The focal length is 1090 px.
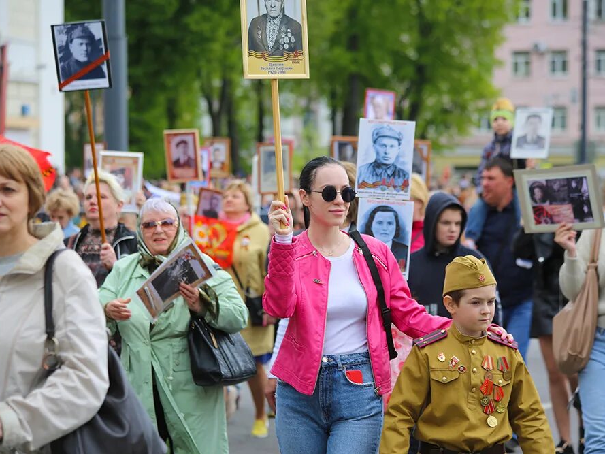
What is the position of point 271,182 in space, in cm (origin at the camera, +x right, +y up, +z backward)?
(-35, 50, -1221)

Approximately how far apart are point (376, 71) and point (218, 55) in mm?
7353

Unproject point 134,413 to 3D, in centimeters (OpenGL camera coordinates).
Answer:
(-56, -62, -363)

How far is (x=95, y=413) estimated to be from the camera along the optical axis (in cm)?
351

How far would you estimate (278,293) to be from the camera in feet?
15.4

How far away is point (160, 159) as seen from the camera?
34.8 m

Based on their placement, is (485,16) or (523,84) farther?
(523,84)

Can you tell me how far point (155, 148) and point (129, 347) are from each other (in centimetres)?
2958

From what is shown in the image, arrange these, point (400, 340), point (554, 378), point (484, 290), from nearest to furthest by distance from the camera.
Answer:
point (484, 290) → point (400, 340) → point (554, 378)

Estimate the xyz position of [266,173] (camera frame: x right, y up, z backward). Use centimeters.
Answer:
(-41, 61, -1232)

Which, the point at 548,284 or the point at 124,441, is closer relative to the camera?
the point at 124,441

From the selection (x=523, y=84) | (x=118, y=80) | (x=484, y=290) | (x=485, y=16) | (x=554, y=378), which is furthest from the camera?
(x=523, y=84)

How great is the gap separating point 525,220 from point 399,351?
43.1 inches

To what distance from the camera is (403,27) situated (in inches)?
1396

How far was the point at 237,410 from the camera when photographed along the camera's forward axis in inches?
406

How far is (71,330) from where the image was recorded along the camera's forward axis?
3455mm

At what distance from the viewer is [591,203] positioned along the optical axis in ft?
20.3

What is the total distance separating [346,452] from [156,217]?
164cm

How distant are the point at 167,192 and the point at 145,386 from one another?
699cm

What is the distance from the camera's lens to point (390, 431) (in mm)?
4666

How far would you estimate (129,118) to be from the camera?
31.2 meters

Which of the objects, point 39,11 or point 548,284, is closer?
point 548,284

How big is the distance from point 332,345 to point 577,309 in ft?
6.54
